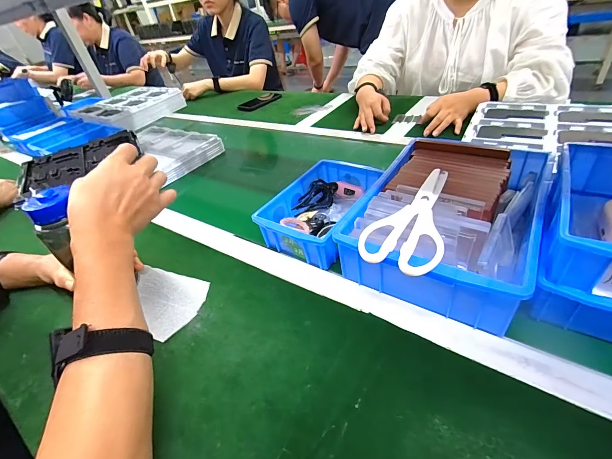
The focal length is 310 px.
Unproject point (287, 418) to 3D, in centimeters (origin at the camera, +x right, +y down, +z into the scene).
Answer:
(-1.7, 17.8, 28.8)

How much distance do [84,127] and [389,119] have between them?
100.9 cm

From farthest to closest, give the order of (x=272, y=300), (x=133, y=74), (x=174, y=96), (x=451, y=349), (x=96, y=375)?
(x=133, y=74) → (x=174, y=96) → (x=272, y=300) → (x=451, y=349) → (x=96, y=375)

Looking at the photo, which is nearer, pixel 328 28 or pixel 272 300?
pixel 272 300

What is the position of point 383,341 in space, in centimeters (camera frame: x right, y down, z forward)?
(8.4, 12.2, 33.2)

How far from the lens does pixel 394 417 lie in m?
0.277

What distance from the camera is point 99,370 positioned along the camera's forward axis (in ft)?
0.787

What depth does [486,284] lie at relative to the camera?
0.910ft

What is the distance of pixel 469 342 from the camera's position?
318mm

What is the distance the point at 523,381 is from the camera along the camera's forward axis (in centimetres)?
28.4

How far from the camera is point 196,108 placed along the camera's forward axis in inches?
48.65

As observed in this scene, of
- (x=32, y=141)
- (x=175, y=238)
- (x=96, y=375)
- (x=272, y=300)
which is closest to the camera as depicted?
(x=96, y=375)

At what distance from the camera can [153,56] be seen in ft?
4.018

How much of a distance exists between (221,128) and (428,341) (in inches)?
57.17

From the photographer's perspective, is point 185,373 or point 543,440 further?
point 185,373

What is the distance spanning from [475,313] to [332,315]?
0.504 feet

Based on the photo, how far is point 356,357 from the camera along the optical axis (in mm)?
325

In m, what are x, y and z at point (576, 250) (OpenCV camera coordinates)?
(0.230, 0.018, 0.260)

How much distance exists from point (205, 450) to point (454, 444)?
8.58 inches

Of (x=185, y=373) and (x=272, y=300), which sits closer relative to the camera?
(x=185, y=373)

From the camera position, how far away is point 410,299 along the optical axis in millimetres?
359

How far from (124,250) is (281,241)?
21.1 centimetres

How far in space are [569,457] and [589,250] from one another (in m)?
0.165
